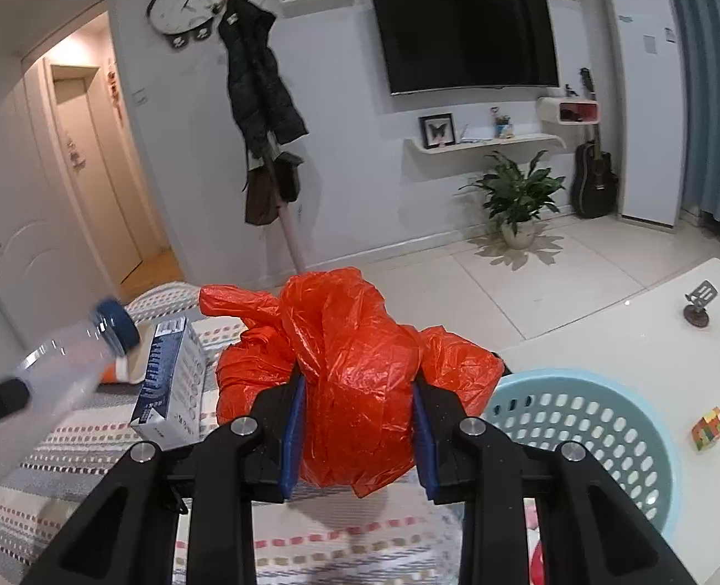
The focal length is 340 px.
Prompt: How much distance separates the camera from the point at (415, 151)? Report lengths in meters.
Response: Approximately 1.685 m.

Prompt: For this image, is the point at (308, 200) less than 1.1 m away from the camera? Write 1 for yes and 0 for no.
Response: 0

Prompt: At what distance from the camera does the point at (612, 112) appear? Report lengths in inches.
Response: Approximately 65.2 in.

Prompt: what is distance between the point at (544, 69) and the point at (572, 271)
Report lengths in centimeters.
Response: Approximately 118.6 cm.

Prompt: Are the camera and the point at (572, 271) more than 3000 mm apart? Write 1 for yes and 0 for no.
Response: 0

